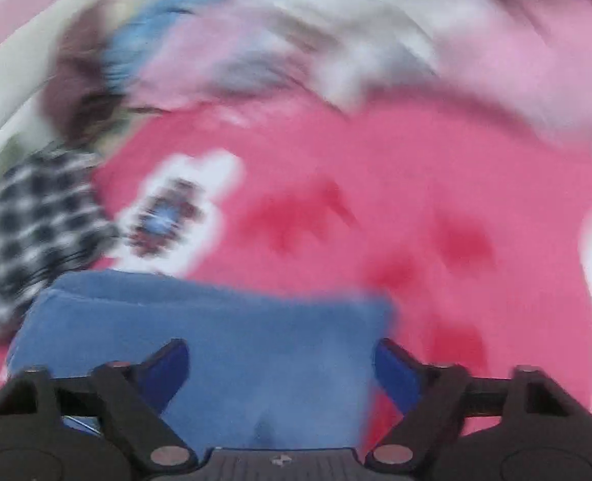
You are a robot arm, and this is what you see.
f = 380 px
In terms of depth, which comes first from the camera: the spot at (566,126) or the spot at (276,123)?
the spot at (566,126)
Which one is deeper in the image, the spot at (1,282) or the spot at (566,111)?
the spot at (1,282)
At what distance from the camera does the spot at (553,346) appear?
about 22 centimeters
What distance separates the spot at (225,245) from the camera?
about 42 centimeters
